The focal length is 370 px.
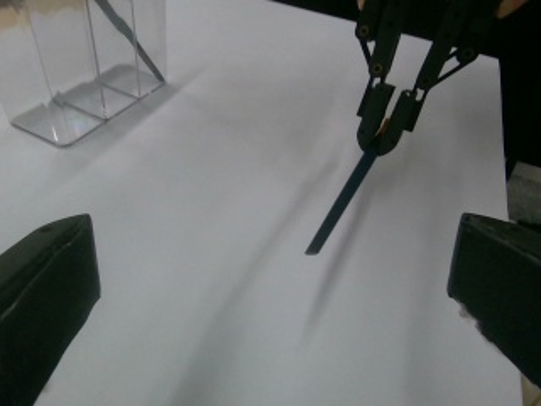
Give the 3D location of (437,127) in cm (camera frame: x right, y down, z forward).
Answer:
(15.2, -6.9, 35.1)

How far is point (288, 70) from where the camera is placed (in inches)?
15.31

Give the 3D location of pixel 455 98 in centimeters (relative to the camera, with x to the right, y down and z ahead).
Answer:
(19.1, -10.8, 39.9)

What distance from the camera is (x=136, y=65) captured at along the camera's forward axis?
0.280 metres

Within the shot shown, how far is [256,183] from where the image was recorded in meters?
0.255

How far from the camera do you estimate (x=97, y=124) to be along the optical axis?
0.265m

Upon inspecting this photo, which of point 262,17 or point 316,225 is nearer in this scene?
point 316,225

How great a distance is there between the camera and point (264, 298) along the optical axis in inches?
7.61

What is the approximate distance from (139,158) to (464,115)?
311 mm

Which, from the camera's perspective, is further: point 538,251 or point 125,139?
point 125,139

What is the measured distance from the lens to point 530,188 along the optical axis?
1616 millimetres

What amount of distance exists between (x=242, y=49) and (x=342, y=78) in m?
0.115

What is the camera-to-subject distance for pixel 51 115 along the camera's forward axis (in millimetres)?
232

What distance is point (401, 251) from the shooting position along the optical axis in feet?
0.766

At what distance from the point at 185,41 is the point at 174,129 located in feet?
0.568

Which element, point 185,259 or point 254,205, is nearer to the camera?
point 185,259

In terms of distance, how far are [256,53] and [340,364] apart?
338mm
